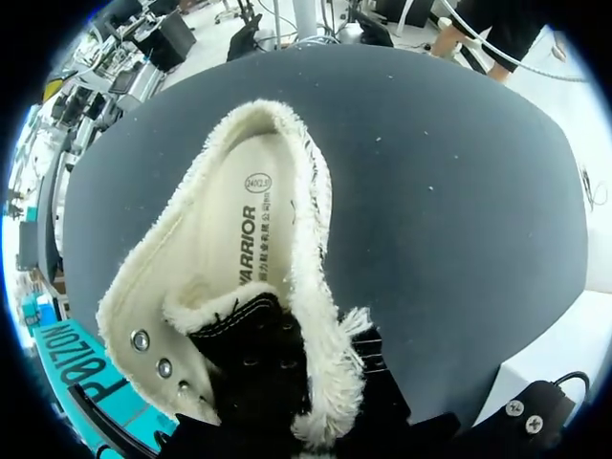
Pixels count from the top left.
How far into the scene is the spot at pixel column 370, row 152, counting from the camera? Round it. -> 13 centimetres
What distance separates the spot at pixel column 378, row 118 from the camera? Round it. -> 13 centimetres
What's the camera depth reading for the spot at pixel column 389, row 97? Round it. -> 13 centimetres
